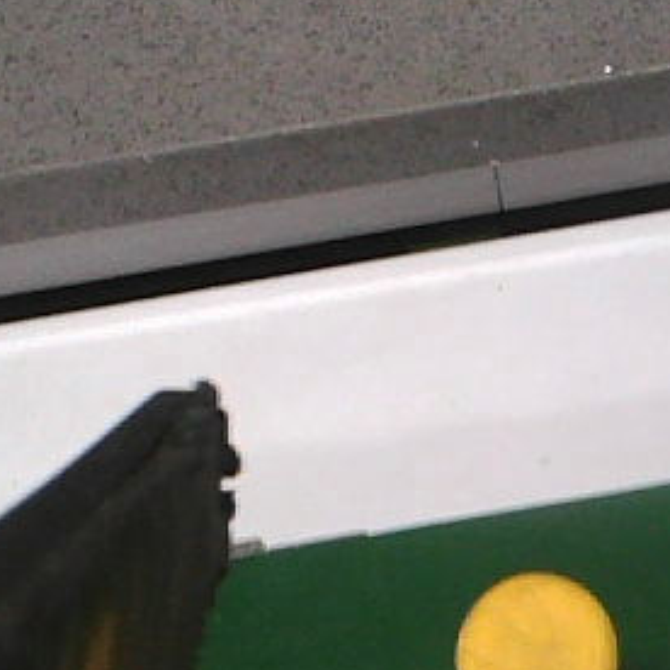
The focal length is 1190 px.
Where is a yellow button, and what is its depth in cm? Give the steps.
Location: (537, 637)
Edge pixels: (457, 657), (617, 657)
Span in the image = 617 - 457 = 160 px
Physical span ~ 3.7 cm
Depth = focal length * physical span / span in the image = 1190 * 3.7 / 160 = 27.5 cm
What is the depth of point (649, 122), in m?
0.497
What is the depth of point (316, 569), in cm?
38.0
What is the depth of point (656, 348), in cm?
50.0
